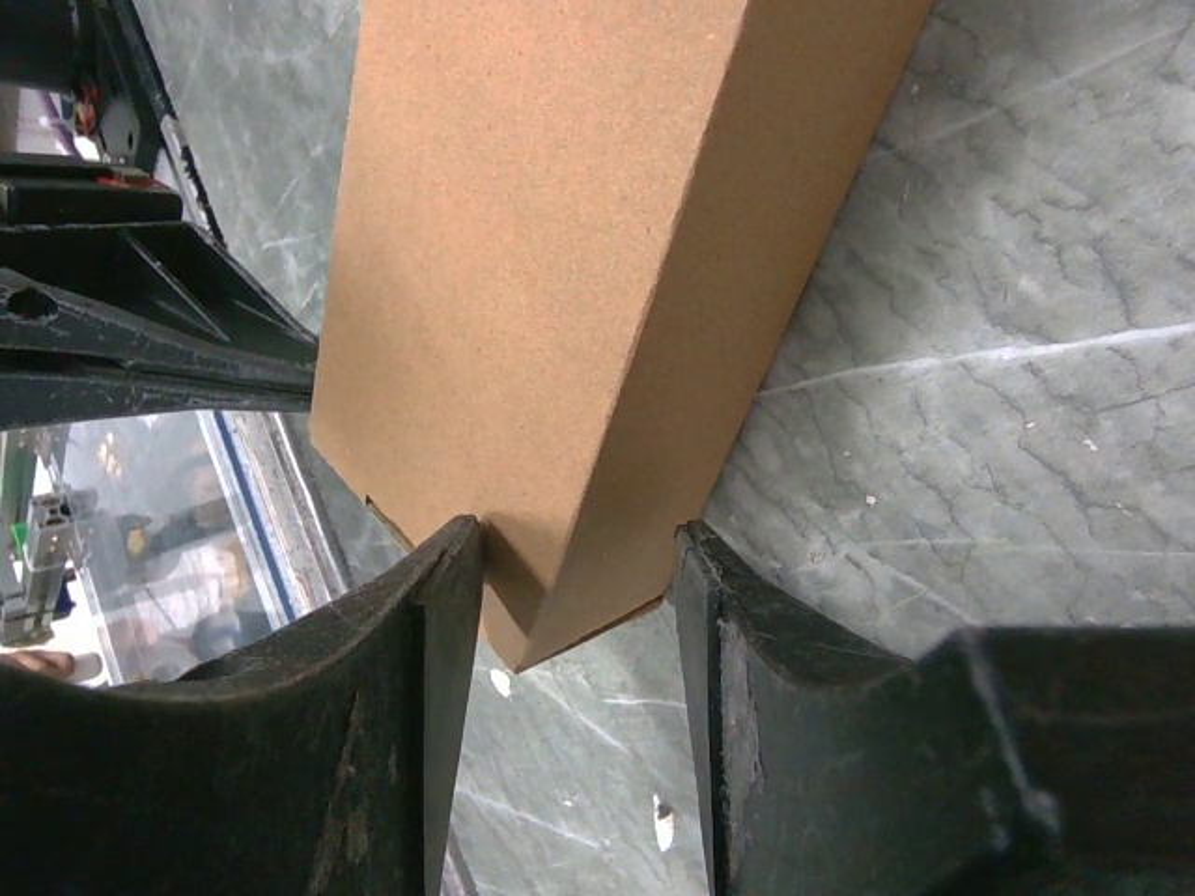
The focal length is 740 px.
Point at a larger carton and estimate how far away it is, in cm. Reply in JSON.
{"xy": [594, 187], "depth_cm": 11.4}
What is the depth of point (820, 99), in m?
0.114
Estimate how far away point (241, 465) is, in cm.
36.9
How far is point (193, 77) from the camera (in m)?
0.340
